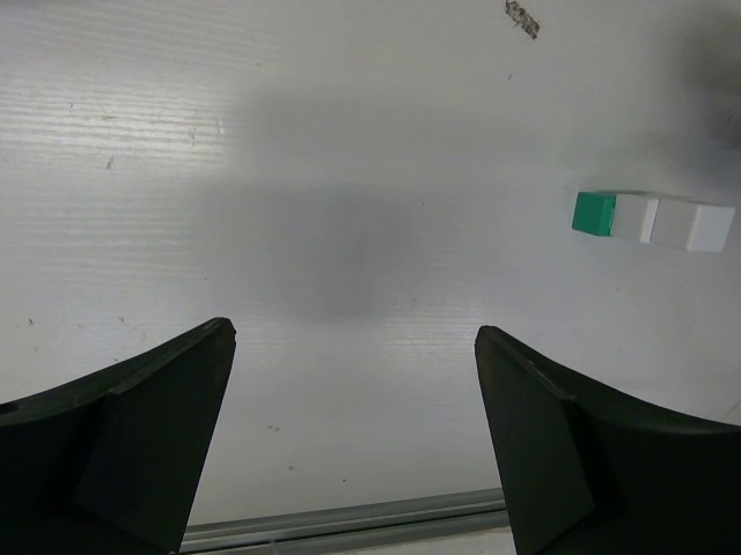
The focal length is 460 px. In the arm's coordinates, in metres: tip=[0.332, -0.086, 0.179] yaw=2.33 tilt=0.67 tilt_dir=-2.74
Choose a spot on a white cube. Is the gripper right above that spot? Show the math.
White cube: pixel (686, 224)
Going straight down, the gripper lands at: (295, 244)
Offset right in the picture ~ 0.233 m
Offset up in the picture ~ 0.019 m
Picture right, in the arm's axes = (cos(yaw), sin(yaw)) = (cos(2.33), sin(2.33)) = (-0.688, 0.725)
Picture up, in the arm's axes = (-sin(yaw), cos(yaw)) = (-0.725, -0.688)
Move = offset right * picture right + offset up * picture up = 0.233 * (-0.688, 0.725) + 0.019 * (-0.725, -0.688) = (-0.174, 0.156) m
Target = tip + move = (0.332, -0.086) + (-0.174, 0.156) = (0.158, 0.070) m
Length of the move = sqrt((-0.174)**2 + 0.156**2) = 0.234 m
Lined up (within 0.02 m)? 0.234 >= 0.02, so no
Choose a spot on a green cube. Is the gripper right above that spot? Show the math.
Green cube: pixel (595, 207)
Going straight down, the gripper lands at: (295, 244)
Offset right in the picture ~ 0.218 m
Offset up in the picture ~ 0.023 m
Picture right, in the arm's axes = (cos(yaw), sin(yaw)) = (cos(2.33), sin(2.33)) = (-0.688, 0.725)
Picture up, in the arm's axes = (-sin(yaw), cos(yaw)) = (-0.725, -0.688)
Move = offset right * picture right + offset up * picture up = 0.218 * (-0.688, 0.725) + 0.023 * (-0.725, -0.688) = (-0.167, 0.142) m
Target = tip + move = (0.332, -0.086) + (-0.167, 0.142) = (0.165, 0.056) m
Length of the move = sqrt((-0.167)**2 + 0.142**2) = 0.219 m
Lined up (within 0.02 m)? 0.219 >= 0.02, so no
